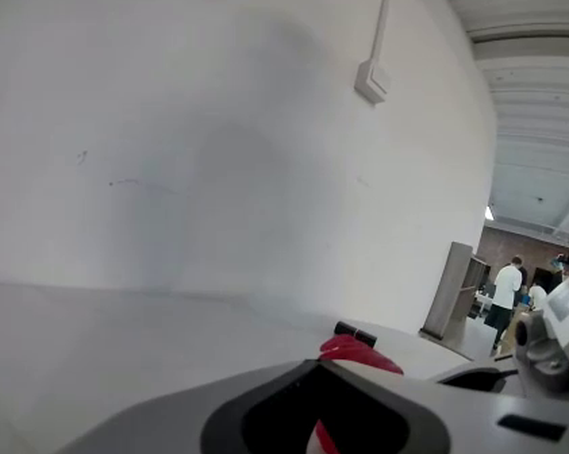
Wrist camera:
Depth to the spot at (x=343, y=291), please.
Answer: 54.9 centimeters
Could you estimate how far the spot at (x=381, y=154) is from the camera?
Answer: 53.6 centimeters
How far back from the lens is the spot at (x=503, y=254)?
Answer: 324.6 centimeters
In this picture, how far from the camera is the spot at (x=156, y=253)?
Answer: 32.2 centimeters
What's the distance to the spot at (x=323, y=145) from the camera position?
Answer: 44.3 centimeters
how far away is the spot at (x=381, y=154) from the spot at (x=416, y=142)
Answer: 22.0 centimeters
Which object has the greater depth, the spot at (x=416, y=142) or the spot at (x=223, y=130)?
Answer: the spot at (x=416, y=142)
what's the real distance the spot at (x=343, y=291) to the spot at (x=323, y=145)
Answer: 39.2 centimeters
